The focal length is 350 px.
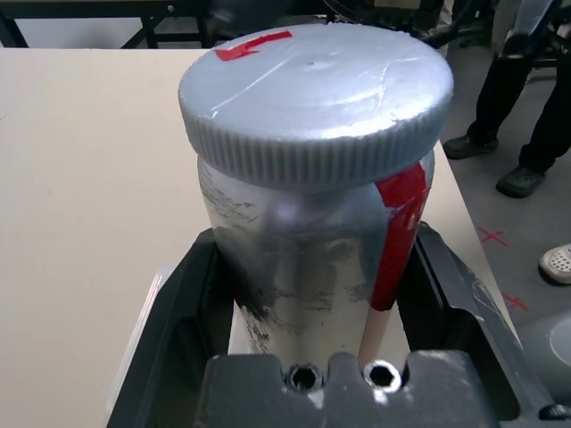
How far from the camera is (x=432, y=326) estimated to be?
0.302 feet

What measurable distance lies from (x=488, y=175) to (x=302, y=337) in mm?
1616

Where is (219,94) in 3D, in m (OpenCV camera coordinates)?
(-0.015, -0.026, 0.077)

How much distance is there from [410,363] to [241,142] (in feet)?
0.18

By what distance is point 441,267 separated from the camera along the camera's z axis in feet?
0.32

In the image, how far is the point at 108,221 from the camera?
33.0cm

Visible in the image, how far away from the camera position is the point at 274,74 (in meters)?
0.08

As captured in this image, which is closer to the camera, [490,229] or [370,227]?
[370,227]

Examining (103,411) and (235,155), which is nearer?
(235,155)

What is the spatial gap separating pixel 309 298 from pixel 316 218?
0.03 meters

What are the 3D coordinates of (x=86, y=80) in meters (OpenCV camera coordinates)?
(-0.318, -0.213, 0.548)

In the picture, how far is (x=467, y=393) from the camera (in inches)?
2.47

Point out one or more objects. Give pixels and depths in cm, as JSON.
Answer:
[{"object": "cap", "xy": [317, 102], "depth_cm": 7.4}]

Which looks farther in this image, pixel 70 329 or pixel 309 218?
pixel 70 329

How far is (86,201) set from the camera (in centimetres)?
34.7

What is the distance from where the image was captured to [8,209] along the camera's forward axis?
332 millimetres

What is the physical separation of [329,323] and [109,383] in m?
0.19

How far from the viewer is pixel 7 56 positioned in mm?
600
